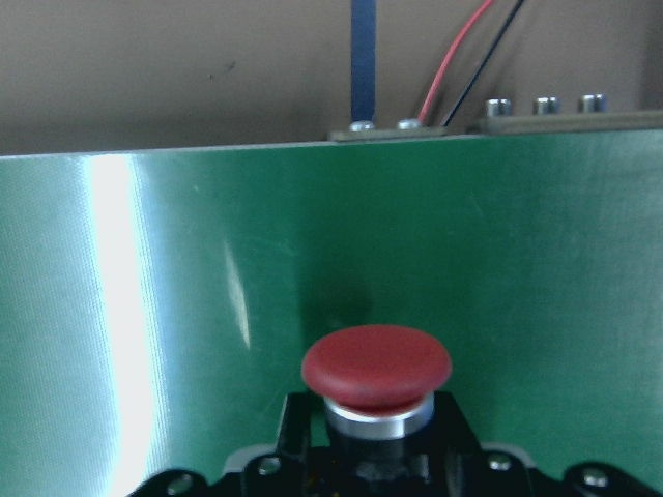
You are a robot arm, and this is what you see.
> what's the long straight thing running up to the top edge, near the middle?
it's a flat blue strip that looks like a ribbon or cable.
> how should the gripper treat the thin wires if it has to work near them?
keep clear of them and don't pull, since they could come loose.
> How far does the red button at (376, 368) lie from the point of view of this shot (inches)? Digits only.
5.1
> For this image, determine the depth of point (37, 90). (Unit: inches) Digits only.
8.1
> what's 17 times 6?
102
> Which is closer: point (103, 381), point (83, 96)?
point (103, 381)
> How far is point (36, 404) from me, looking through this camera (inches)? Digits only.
6.4
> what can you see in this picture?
red mushroom-style button, green panel, wires, screws, black gripper
